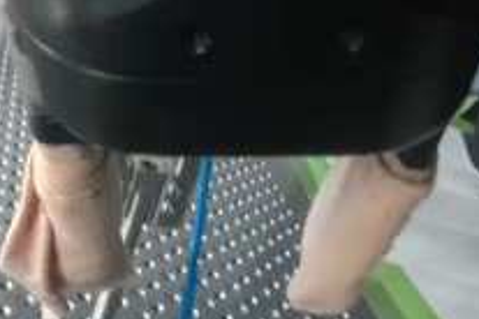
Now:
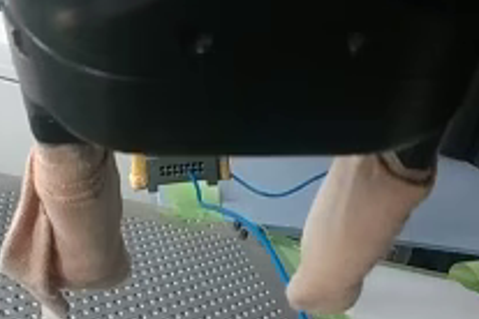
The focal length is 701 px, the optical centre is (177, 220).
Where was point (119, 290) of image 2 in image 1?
hidden
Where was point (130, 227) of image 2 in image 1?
hidden
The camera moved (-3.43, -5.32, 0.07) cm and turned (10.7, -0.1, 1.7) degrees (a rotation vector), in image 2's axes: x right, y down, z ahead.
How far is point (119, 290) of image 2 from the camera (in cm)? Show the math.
In image 1: hidden, so can't triangulate
Depth ~ 61.0 cm
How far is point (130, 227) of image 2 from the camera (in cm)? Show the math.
In image 1: hidden, so can't triangulate
Depth ~ 77.1 cm
